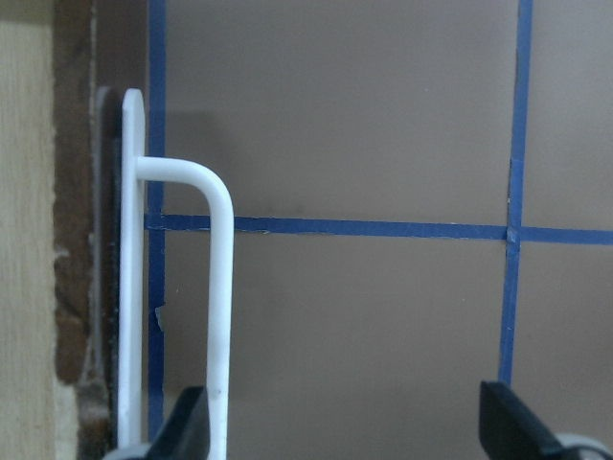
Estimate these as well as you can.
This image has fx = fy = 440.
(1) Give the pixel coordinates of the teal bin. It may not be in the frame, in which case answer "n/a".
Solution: n/a
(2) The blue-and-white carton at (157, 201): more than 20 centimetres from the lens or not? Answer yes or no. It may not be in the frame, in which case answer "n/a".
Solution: n/a
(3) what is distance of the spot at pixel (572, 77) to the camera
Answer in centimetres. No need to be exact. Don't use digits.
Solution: Thirty centimetres
